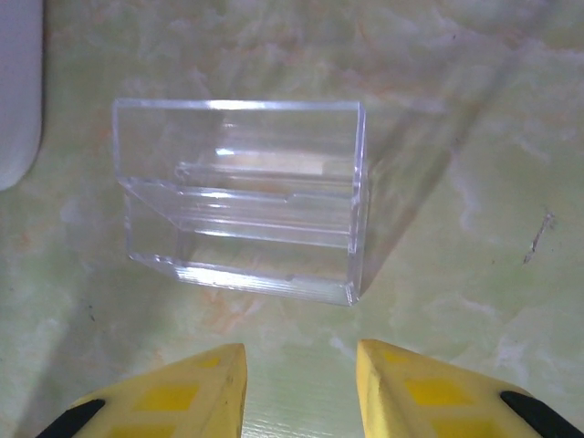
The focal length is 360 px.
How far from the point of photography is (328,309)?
0.186m

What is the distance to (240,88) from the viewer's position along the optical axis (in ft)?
0.656

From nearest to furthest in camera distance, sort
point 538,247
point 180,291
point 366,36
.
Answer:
point 538,247 → point 366,36 → point 180,291

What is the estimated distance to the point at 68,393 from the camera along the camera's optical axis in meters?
0.221

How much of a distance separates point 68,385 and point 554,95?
0.315 metres

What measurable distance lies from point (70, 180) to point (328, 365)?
0.637 feet

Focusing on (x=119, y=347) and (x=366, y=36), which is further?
(x=119, y=347)

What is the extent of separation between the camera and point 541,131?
165 millimetres

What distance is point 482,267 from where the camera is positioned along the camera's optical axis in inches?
6.66

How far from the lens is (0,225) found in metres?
0.237

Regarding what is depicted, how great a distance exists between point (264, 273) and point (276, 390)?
63 millimetres

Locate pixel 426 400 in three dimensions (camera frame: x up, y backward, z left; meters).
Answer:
(-0.036, -0.070, -0.026)

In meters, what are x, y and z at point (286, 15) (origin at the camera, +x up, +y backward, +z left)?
(0.112, -0.195, 0.004)

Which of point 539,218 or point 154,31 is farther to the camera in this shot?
point 154,31

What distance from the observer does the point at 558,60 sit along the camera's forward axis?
0.164 meters

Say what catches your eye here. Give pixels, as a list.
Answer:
- clear plastic tray [242, 201]

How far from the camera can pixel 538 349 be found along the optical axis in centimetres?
16.3

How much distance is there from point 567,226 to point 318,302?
0.401 feet
